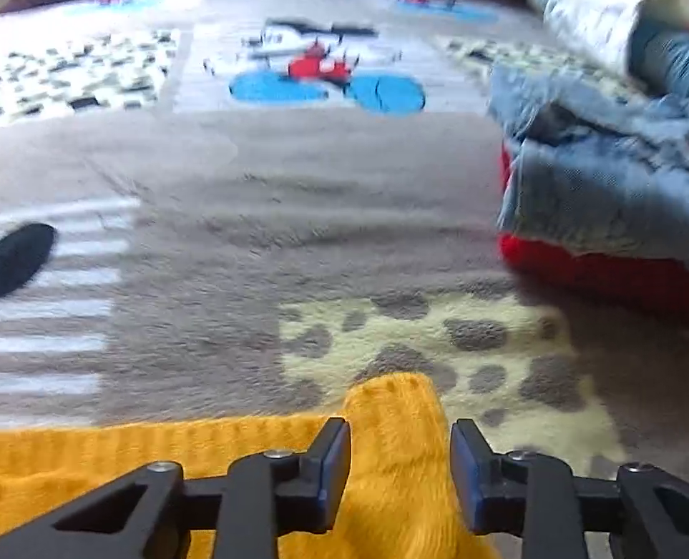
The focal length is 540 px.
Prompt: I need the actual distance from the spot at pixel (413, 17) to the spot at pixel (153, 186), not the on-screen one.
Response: About 653 millimetres.

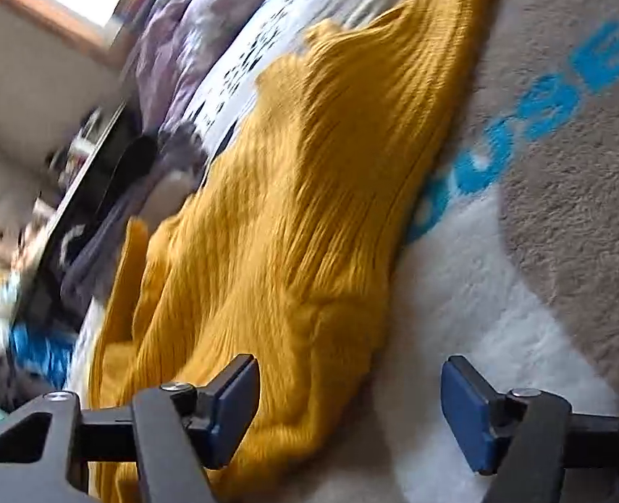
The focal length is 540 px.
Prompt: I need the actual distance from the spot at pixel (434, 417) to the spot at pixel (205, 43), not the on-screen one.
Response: About 1589 millimetres.

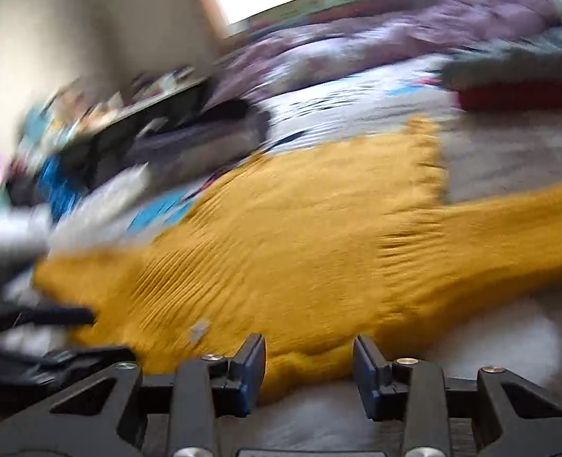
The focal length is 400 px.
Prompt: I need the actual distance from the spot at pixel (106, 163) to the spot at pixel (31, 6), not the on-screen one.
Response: About 1189 millimetres.

